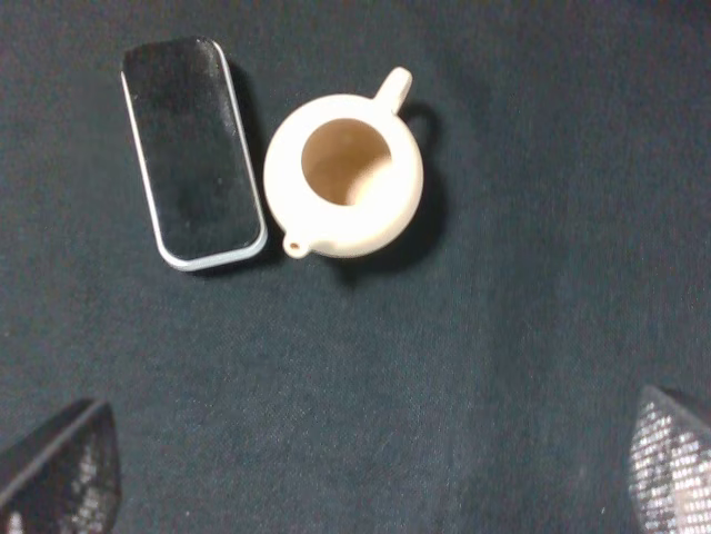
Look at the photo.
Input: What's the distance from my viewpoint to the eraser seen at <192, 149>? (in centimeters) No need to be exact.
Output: Around 37 centimeters.
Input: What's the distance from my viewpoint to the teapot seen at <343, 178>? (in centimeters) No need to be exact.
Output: Around 39 centimeters.
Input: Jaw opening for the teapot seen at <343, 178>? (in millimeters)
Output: I'd put it at 85 millimeters.
